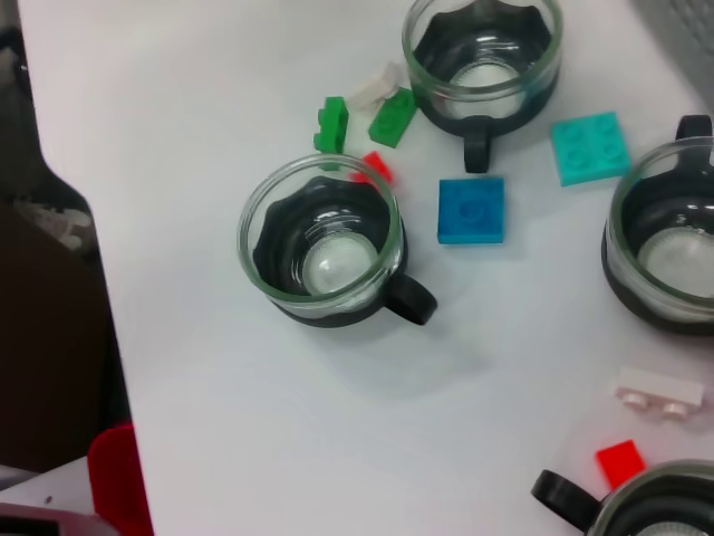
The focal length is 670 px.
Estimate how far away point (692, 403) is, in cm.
28.3
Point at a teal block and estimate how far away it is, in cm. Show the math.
Location: (588, 144)
Opposite edges: (585, 118), (596, 179)
Size in the image = √((596 - 585)² + (179 - 118)²) = 62 px
Actual size ≈ 3.3 cm
Depth = focal length · actual size / size in the image = 670 · 3.3 / 62 = 35.7 cm
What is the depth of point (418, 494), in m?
0.298
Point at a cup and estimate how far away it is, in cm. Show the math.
Location: (320, 233)
Opposite edges: (291, 162), (354, 322)
Size in the image = √((354 - 291)² + (322 - 162)²) = 172 px
Actual size ≈ 8.2 cm
Depth = focal length · actual size / size in the image = 670 · 8.2 / 172 = 31.9 cm
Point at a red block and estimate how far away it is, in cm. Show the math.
Location: (620, 462)
Opposite edges: (604, 471), (639, 454)
Size in the image = √((639 - 604)² + (471 - 454)²) = 39 px
Actual size ≈ 1.6 cm
Depth = focal length · actual size / size in the image = 670 · 1.6 / 39 = 27.5 cm
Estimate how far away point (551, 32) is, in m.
0.328
